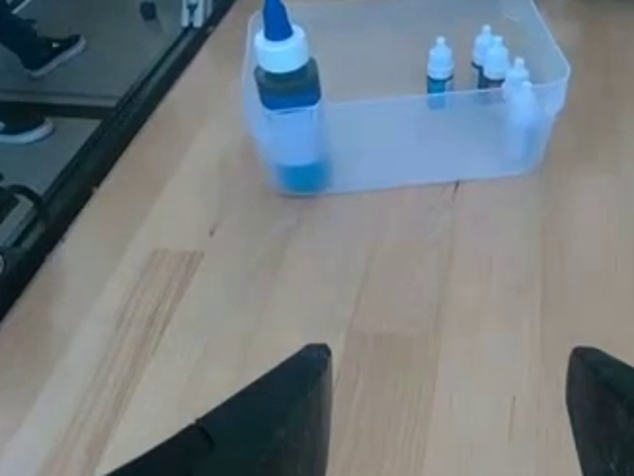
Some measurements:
Q: Ranking the spot at pixel (627, 373) and the spot at pixel (553, 223) by distance from the camera, which comes out farther?
A: The spot at pixel (553, 223).
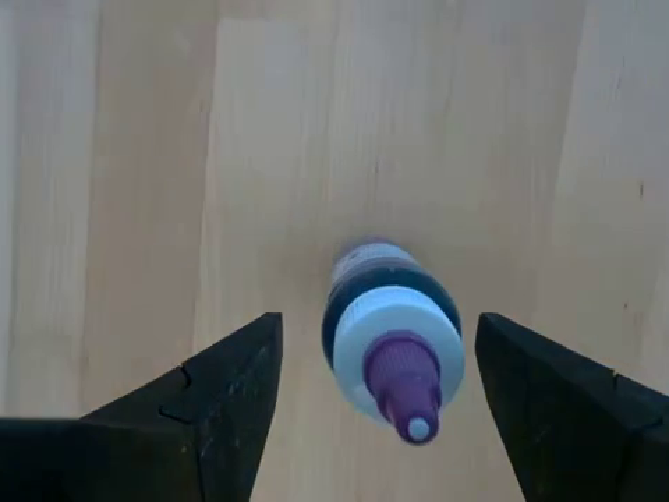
Q: Ranking the spot at pixel (404, 424) and the spot at pixel (108, 122) by distance from the camera, which comes out farther?
A: The spot at pixel (108, 122).
